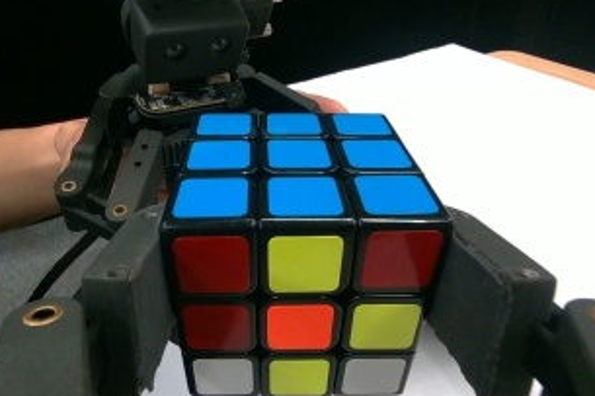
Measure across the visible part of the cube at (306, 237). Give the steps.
Real span ≈ 6.5 cm
Edge pixels: (306, 116), (306, 395)
Span in pixels = 395 - 116 = 279 px
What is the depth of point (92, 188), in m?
0.153
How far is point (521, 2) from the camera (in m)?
1.335
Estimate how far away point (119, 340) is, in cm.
6.2
